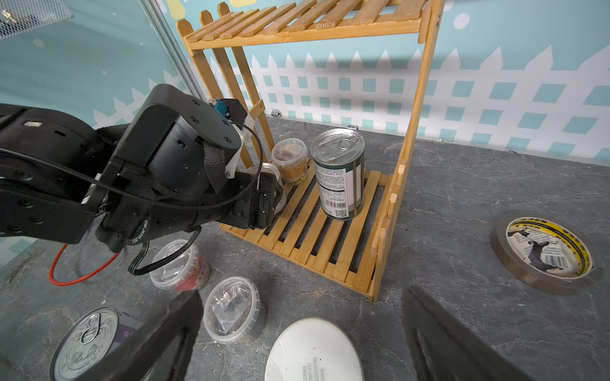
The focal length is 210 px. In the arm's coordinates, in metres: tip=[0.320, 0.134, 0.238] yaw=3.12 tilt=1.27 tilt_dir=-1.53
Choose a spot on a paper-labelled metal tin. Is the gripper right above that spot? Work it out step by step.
Paper-labelled metal tin: at (340, 175)
Going straight down, the gripper lands at: (329, 361)
Gap right in the picture: about 0.034 m
Gap up in the picture: about 0.190 m
Picture right, in the arm's axes = (cos(yaw), sin(yaw)) = (cos(3.12), sin(3.12)) = (-1.000, 0.022)
Picture up, in the arm's axes = (-sin(yaw), cos(yaw)) = (-0.022, -1.000)
Move = gap right * picture right + gap up * picture up = 0.034 * (-1.000, 0.022) + 0.190 * (-0.022, -1.000) = (-0.038, -0.189) m
Target = tip + move = (0.320, 0.134) + (-0.038, -0.189) = (0.282, -0.055) m
Distance to move = sqrt((-0.038)^2 + (-0.189)^2) = 0.193 m
Lined up (within 0.02 m)? 0.193 >= 0.02, so no
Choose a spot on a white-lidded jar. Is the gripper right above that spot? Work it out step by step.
White-lidded jar: at (314, 349)
Going straight down, the gripper lands at: (329, 361)
Gap right in the picture: about -0.013 m
Gap up in the picture: about 0.009 m
Picture right, in the arm's axes = (cos(yaw), sin(yaw)) = (cos(3.12), sin(3.12)) = (-1.000, 0.022)
Picture up, in the arm's axes = (-sin(yaw), cos(yaw)) = (-0.022, -1.000)
Move = gap right * picture right + gap up * picture up = -0.013 * (-1.000, 0.022) + 0.009 * (-0.022, -1.000) = (0.013, -0.009) m
Target = tip + move = (0.320, 0.134) + (0.013, -0.009) = (0.333, 0.125) m
Distance to move = sqrt(0.013^2 + (-0.009)^2) = 0.016 m
Lined up (within 0.02 m)? 0.016 < 0.02, so yes
